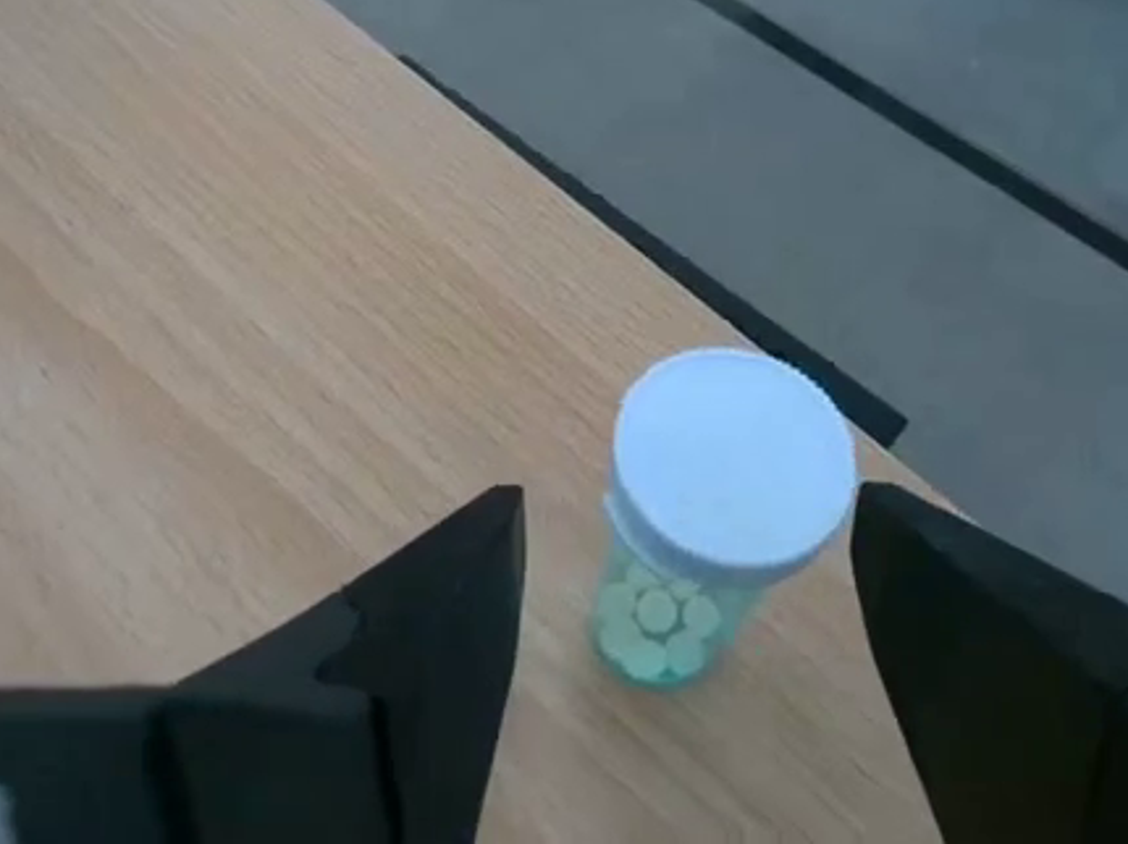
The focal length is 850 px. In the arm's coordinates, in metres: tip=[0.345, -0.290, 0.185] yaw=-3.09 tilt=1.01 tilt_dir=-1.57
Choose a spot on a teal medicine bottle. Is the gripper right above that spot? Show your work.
Teal medicine bottle: at (722, 517)
Spot straight below the gripper: (696, 520)
Offset right in the image ≈ 0.000 m
Offset up in the image ≈ -0.009 m
Image right, in the arm's axes = (cos(yaw), sin(yaw)) = (cos(-3.09), sin(-3.09)) = (-0.999, -0.052)
Image up, in the arm's axes = (-sin(yaw), cos(yaw)) = (0.052, -0.999)
Move = offset right · image right + offset up · image up = 0.000 · (-0.999, -0.052) + (-0.009) · (0.052, -0.999) = (0.000, 0.009) m
Target = tip + move = (0.345, -0.290) + (0.000, 0.009) = (0.345, -0.281) m
Distance to move = √(0.000² + 0.009²) = 0.009 m
Lined up (within 0.02 m)? 0.009 < 0.02, so yes
